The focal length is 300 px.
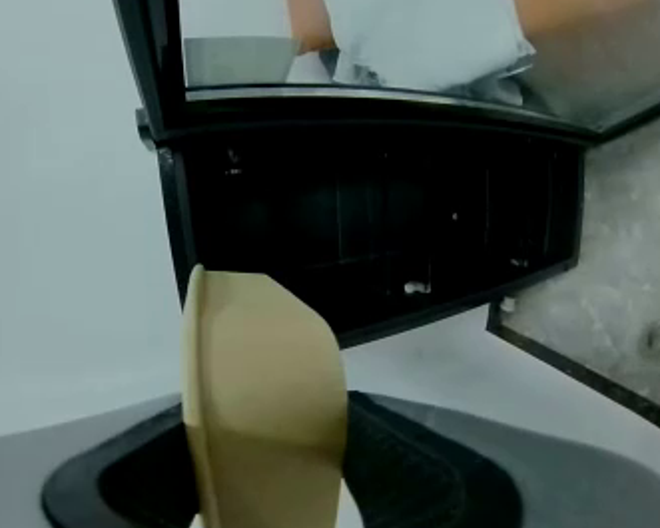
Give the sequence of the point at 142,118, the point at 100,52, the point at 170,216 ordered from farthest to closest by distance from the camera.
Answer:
the point at 100,52 > the point at 170,216 > the point at 142,118

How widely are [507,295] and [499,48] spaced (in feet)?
1.671

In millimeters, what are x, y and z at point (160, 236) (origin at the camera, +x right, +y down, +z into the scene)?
(-386, -63, 616)

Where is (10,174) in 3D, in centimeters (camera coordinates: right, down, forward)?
(-70.7, -20.0, 43.1)

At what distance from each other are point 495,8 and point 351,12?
0.235 m

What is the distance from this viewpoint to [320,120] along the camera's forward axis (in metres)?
0.339

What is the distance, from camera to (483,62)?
1.287 ft

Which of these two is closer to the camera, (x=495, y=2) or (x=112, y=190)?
(x=495, y=2)

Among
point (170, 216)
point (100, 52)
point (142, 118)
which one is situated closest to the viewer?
point (142, 118)

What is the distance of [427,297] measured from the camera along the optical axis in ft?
1.966

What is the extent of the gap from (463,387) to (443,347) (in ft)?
0.601

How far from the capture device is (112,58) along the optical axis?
47.5 cm

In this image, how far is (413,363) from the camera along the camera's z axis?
3.012 feet

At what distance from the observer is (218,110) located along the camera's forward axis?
0.283 meters

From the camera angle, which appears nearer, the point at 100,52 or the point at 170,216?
the point at 170,216

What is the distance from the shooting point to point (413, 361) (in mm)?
922

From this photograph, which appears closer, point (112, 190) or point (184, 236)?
point (184, 236)

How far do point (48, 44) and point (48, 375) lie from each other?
831 mm

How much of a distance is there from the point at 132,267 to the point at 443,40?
76.0 centimetres

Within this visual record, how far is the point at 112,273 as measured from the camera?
58.6 cm

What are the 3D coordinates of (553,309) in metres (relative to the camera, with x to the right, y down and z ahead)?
(0.758, 0.157, 0.927)

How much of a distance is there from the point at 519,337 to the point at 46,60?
1.619 m

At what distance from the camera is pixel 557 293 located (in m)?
0.907
